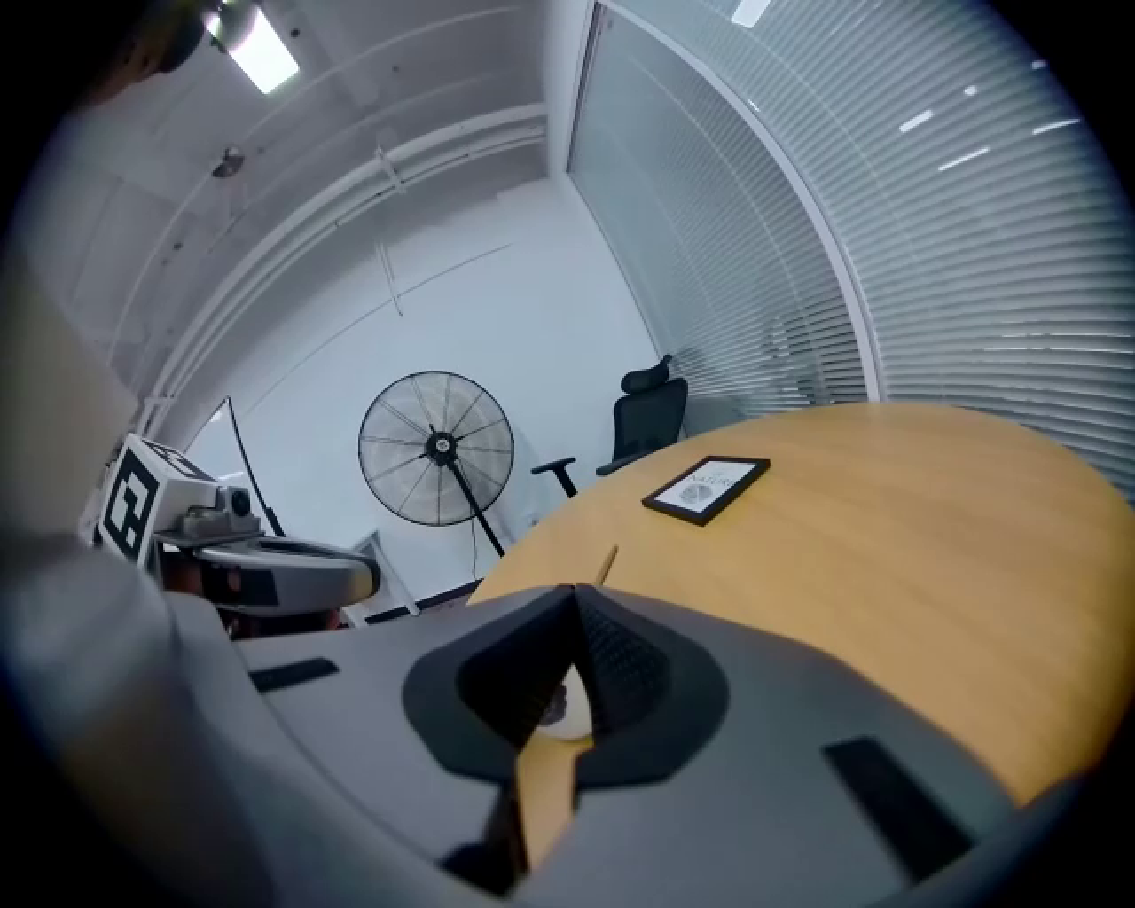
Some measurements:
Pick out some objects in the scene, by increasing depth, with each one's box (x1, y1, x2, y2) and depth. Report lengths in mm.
- black office chair: [532, 355, 688, 497], 1269 mm
- black standing fan: [358, 372, 514, 555], 1273 mm

